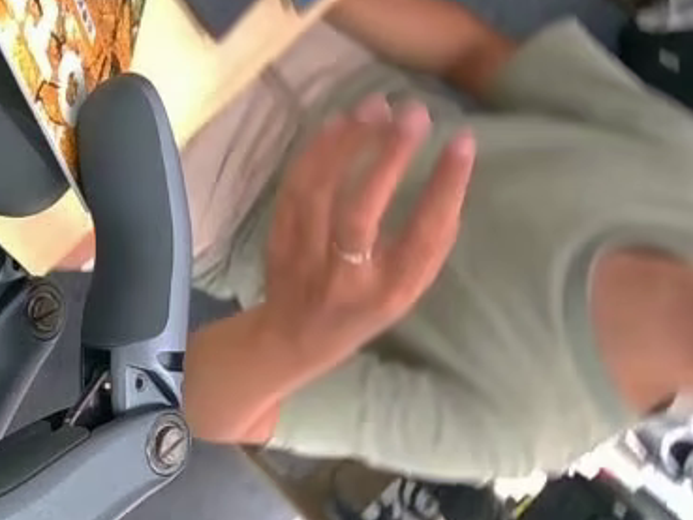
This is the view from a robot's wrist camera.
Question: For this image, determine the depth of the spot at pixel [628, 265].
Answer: 716 mm

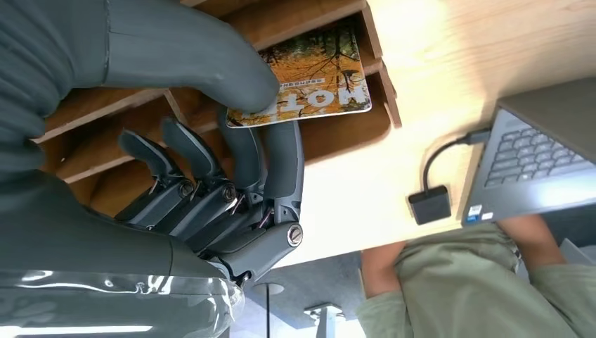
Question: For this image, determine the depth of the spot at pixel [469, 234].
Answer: 670 mm

